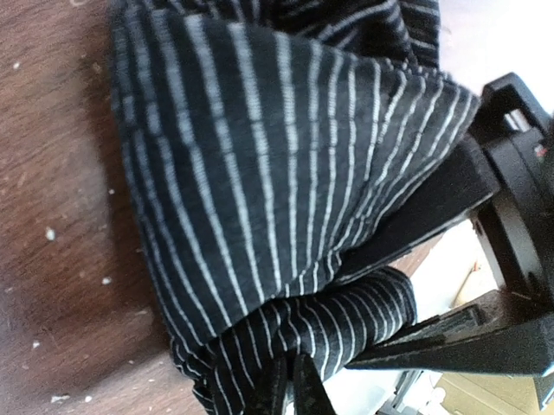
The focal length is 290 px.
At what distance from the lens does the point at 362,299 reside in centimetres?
9.4

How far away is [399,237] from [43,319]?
0.346 ft

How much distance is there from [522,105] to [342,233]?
2.87 inches

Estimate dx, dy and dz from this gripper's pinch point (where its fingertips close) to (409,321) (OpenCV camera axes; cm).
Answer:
(4.9, -1.0, 1.1)

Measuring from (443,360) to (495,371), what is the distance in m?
0.020

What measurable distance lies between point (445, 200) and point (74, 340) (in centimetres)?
11.6

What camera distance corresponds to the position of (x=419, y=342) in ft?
0.276

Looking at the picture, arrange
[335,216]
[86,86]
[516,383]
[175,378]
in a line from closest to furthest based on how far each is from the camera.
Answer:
[86,86] → [335,216] → [175,378] → [516,383]

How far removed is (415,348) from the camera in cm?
8.3

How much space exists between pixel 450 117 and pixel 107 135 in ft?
0.264

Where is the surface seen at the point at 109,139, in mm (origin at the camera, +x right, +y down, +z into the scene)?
(-39, -17, 55)

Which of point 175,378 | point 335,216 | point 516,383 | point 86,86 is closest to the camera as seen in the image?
point 86,86

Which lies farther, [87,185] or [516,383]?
[516,383]

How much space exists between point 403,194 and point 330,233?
26 mm

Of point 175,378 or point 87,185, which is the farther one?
point 175,378

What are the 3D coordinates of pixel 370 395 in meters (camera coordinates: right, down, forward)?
(0.143, 0.300, 0.410)

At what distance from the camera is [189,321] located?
71 mm

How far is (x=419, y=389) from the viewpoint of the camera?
2.602 feet

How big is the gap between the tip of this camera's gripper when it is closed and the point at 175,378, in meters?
0.047

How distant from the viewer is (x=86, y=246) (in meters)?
0.060

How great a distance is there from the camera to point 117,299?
0.233ft

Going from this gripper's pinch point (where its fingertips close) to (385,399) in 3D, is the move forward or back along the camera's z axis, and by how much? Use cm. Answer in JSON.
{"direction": "forward", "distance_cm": 51.2}

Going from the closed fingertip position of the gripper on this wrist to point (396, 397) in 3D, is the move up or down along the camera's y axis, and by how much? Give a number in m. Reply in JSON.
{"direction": "down", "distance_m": 0.496}

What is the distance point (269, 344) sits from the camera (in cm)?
7.7

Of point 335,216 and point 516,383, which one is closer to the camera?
point 335,216

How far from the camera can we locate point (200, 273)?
6.2 cm

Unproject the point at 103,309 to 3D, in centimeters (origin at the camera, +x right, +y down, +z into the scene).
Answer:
(-5.2, 2.7, 6.9)
